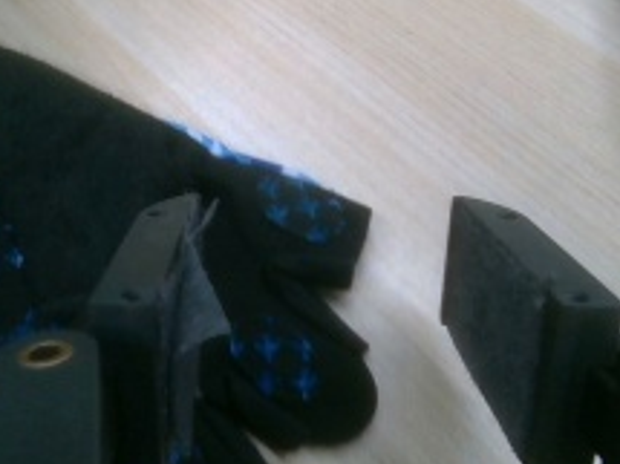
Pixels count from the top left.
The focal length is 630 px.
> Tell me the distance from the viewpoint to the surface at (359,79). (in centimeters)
around 15.1 cm
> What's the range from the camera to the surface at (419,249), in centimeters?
around 13.4 cm
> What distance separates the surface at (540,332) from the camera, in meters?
around 0.071 m
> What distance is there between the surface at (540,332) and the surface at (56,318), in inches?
around 3.3 in
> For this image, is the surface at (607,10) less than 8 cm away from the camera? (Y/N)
N
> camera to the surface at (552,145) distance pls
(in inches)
around 5.6 in
